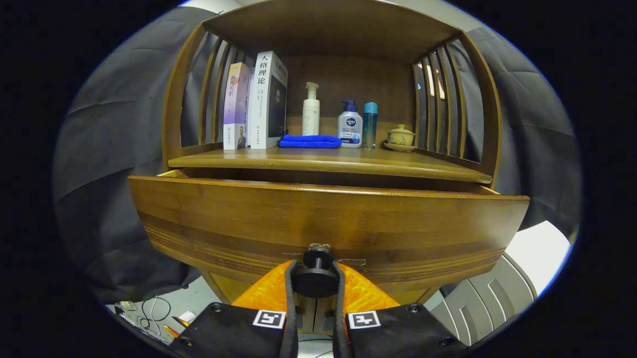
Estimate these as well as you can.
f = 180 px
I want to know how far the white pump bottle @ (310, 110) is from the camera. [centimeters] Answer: 41.7 centimeters
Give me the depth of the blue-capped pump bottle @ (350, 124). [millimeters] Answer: 410 millimeters
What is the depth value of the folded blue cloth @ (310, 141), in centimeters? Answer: 38.2 centimeters
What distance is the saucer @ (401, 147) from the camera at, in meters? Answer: 0.426 meters
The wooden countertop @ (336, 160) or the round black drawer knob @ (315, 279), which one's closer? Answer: the round black drawer knob
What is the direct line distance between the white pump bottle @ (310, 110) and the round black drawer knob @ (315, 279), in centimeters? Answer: 41.3 centimeters
